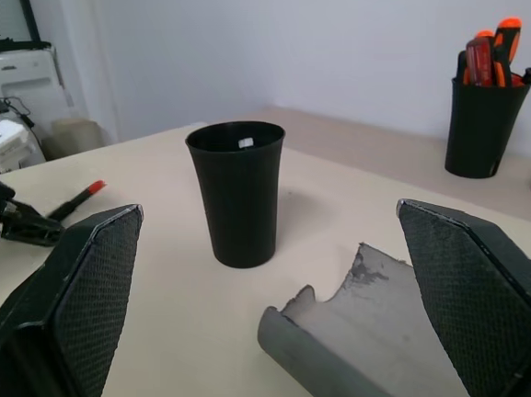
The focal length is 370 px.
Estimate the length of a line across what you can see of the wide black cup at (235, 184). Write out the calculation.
Actual size ≈ 13.2 cm
Endpoints: (235, 122), (235, 266)
Apparent size = 266 - 122 = 144 px
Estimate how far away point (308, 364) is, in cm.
20.8
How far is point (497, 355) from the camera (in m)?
0.063
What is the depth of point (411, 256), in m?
0.094
